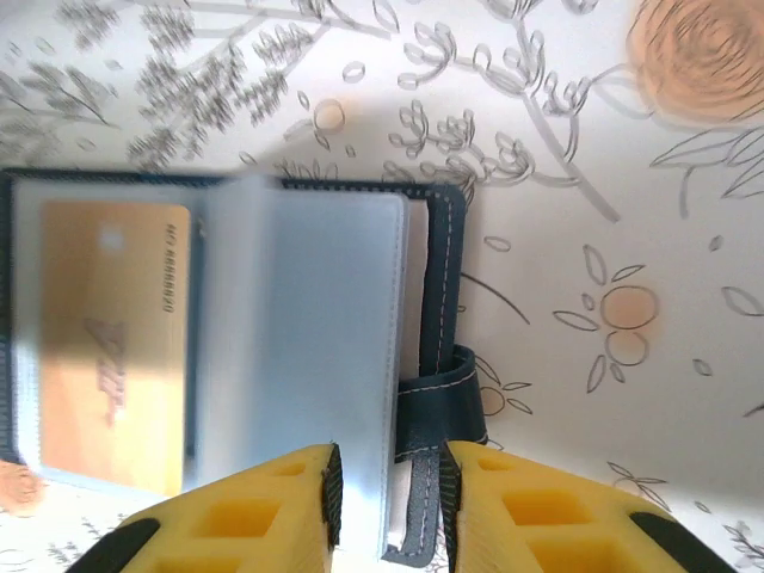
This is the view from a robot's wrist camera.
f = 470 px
**Question:** If the centre marker had to be moved to sit on the orange card at (114, 322), should the marker go left or right?
**Answer:** left

**Question:** Pushing the navy closing strap at (442, 394) over toward the orange card at (114, 322): left or right, camera view?
**Answer:** left

